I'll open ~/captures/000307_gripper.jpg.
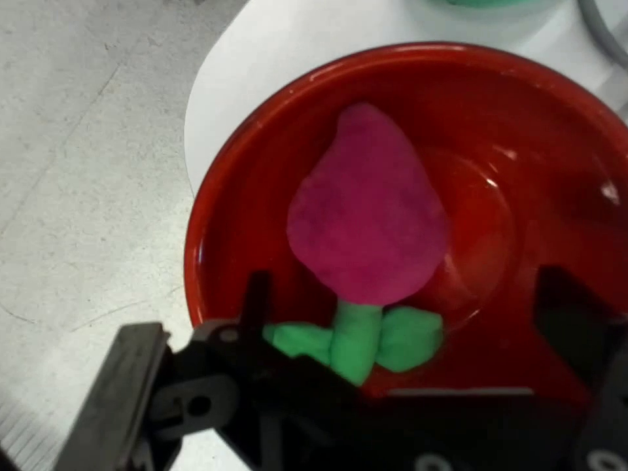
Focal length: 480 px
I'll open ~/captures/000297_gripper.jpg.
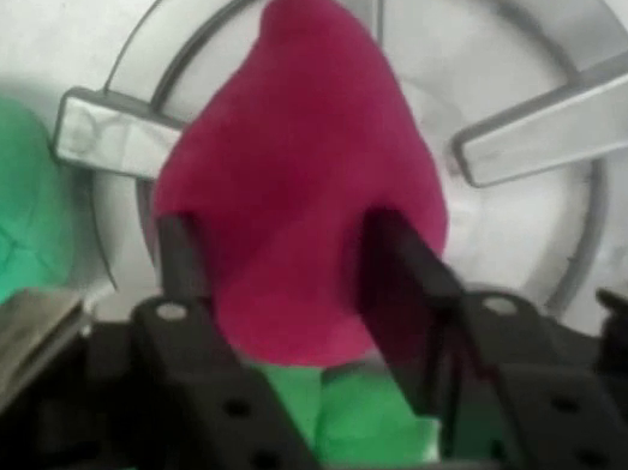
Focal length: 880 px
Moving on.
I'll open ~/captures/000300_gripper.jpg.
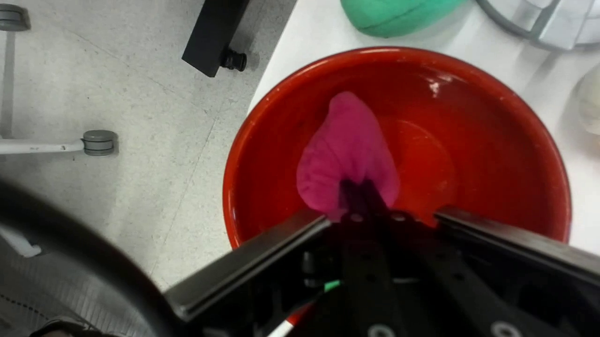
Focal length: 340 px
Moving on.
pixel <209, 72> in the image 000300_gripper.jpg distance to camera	65.5 centimeters
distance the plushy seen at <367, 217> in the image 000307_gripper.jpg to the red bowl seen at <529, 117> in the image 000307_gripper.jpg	6.7 centimeters
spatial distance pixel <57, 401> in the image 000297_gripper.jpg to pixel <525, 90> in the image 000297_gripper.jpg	14.6 centimeters
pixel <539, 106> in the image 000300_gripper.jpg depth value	20.4 centimeters
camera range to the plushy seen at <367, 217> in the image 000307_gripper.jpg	19.0 centimeters
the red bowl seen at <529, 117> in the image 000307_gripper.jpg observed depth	15.3 centimeters
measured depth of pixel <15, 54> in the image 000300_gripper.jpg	91.3 centimeters
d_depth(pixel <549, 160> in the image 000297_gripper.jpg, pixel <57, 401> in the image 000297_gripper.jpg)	9.9 centimeters
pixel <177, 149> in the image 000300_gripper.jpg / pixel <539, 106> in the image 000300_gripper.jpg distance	75.6 centimeters
